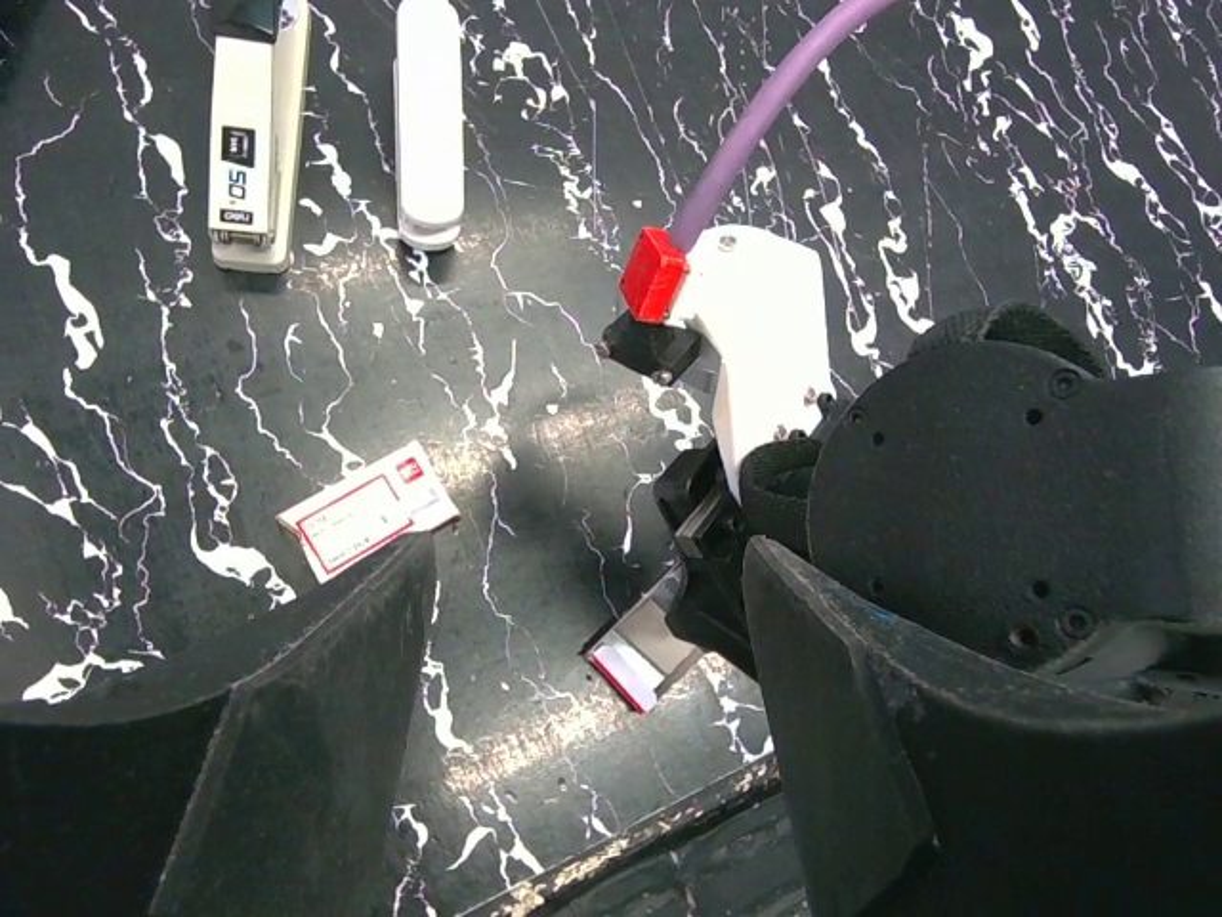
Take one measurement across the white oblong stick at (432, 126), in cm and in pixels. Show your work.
True span ≈ 3.0 cm
Endpoints: (396, 126), (463, 126)
Span in pixels = 463 − 396 = 67 px
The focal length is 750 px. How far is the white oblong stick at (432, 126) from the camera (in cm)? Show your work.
Distance = focal length × true span / span in pixels = 750 × 3.0 / 67 = 33.6 cm
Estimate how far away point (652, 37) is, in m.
0.43
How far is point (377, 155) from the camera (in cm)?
36.9
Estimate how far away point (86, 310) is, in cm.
32.0
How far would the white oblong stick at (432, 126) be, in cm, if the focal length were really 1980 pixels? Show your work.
Distance = focal length × true span / span in pixels = 1980 × 3.0 / 67 = 88.7 cm
